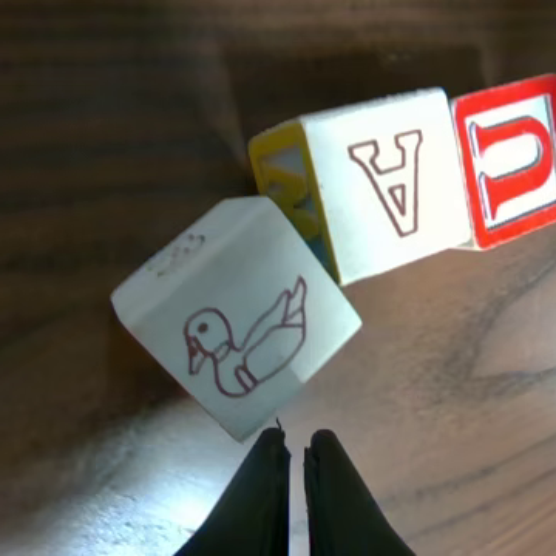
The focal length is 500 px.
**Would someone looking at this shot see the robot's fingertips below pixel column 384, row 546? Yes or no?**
no

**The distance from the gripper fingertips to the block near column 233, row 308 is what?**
about 1.4 inches

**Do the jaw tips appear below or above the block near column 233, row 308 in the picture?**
below

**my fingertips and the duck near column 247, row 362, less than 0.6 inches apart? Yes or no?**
no

